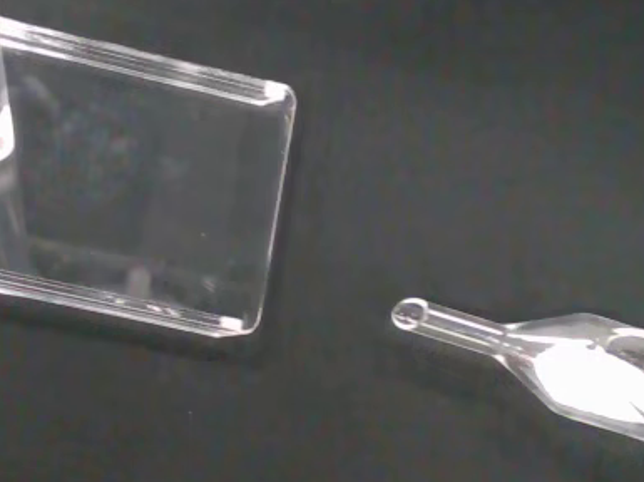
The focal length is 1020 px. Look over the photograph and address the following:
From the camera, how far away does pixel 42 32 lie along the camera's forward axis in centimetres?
36.8

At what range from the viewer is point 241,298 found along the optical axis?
34.6 centimetres

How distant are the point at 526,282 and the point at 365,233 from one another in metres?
0.06

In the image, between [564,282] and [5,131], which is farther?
[564,282]

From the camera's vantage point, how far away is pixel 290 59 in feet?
1.27

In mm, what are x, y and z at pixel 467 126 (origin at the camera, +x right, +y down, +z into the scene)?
(55, -43, 393)

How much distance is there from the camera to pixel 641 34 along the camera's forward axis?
42.7 centimetres

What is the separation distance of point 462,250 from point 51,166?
149mm

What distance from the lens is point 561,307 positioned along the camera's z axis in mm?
372

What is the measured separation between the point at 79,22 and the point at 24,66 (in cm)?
2.8

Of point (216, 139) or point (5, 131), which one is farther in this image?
point (216, 139)

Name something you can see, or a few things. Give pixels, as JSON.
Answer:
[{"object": "glass scoop", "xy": [577, 375]}]

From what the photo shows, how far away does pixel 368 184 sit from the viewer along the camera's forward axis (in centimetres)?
37.4

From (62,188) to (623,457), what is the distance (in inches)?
8.36

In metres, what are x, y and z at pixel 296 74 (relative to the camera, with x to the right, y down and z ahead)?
(-0.010, -0.062, 0.386)

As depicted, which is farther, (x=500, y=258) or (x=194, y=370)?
(x=500, y=258)

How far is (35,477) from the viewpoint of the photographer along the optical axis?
0.31 metres

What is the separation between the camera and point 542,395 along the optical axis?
0.35 m
